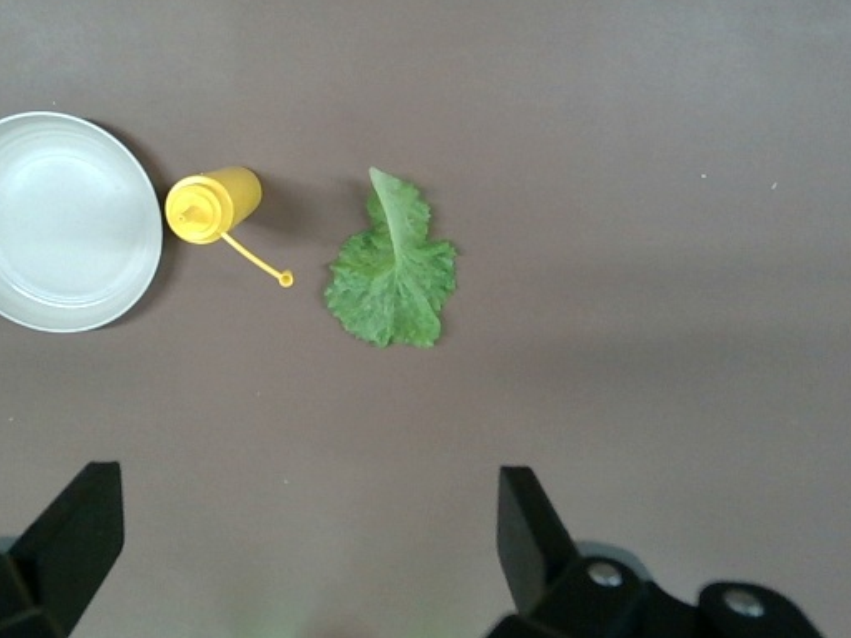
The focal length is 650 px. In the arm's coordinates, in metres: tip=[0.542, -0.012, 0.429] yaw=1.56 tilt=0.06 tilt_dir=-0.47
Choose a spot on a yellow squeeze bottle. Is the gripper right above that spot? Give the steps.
Yellow squeeze bottle: at (208, 203)
Spot straight below the gripper: (353, 232)
Gap right in the picture: about -0.093 m
Gap up in the picture: about 0.043 m
Picture right, in the arm's axes = (cos(yaw), sin(yaw)) = (cos(1.56), sin(1.56)) = (0.011, 1.000)
Picture up, in the arm's axes = (-sin(yaw), cos(yaw)) = (-1.000, 0.011)
Move = gap right * picture right + gap up * picture up = -0.093 * (0.011, 1.000) + 0.043 * (-1.000, 0.011) = (-0.044, -0.093) m
Goal = tip + move = (0.542, -0.012) + (-0.044, -0.093) = (0.498, -0.105) m
Distance to move = sqrt((-0.044)^2 + (-0.093)^2) = 0.103 m
Lined up (within 0.02 m)? 0.103 >= 0.02, so no
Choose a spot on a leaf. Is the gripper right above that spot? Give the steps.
Leaf: at (389, 289)
Spot straight below the gripper: (353, 232)
Gap right in the picture: about 0.033 m
Gap up in the picture: about -0.049 m
Picture right, in the arm's axes = (cos(yaw), sin(yaw)) = (cos(1.56), sin(1.56)) = (0.011, 1.000)
Picture up, in the arm's axes = (-sin(yaw), cos(yaw)) = (-1.000, 0.011)
Move = gap right * picture right + gap up * picture up = 0.033 * (0.011, 1.000) + (-0.049) * (-1.000, 0.011) = (0.049, 0.032) m
Goal = tip + move = (0.542, -0.012) + (0.049, 0.032) = (0.591, 0.020) m
Distance to move = sqrt(0.049^2 + 0.032^2) = 0.059 m
Lined up (within 0.02 m)? 0.059 >= 0.02, so no
